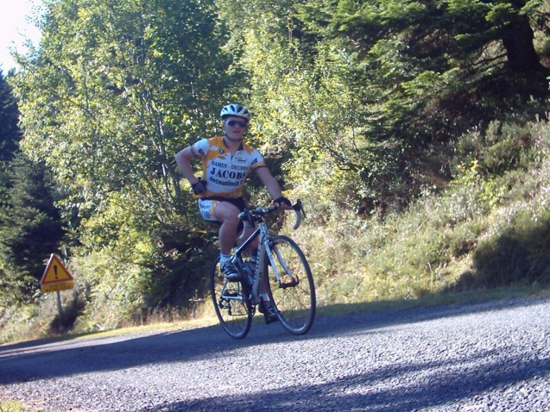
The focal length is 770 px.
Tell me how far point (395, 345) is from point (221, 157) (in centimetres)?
278

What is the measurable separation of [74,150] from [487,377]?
832 inches

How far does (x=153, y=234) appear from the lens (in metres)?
25.6

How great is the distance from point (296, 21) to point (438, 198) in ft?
57.9

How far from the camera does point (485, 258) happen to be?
43.8 ft

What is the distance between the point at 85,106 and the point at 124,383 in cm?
1913

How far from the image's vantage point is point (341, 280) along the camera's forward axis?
17.0 meters

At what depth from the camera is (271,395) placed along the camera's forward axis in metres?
5.26

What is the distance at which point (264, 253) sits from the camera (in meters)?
7.98

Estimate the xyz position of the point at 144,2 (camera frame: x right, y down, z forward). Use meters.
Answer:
(-4.08, -6.39, 24.28)

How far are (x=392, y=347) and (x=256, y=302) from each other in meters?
2.12

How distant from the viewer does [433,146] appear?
17.7 meters

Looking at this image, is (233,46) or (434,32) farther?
(233,46)

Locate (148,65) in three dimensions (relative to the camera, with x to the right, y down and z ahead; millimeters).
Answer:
(-3981, -4425, 24292)

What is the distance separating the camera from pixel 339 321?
9.56 meters

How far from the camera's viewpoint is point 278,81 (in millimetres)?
21059

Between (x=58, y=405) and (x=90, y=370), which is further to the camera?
(x=90, y=370)

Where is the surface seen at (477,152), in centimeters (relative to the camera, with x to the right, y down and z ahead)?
(424, -111, 1629)

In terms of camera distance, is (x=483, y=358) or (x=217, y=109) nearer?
(x=483, y=358)

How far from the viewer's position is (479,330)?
6.55 m

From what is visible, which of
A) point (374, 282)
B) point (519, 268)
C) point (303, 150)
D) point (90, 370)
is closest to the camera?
point (90, 370)

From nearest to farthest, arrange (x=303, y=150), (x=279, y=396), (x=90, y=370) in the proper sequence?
(x=279, y=396), (x=90, y=370), (x=303, y=150)

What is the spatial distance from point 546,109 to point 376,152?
424cm
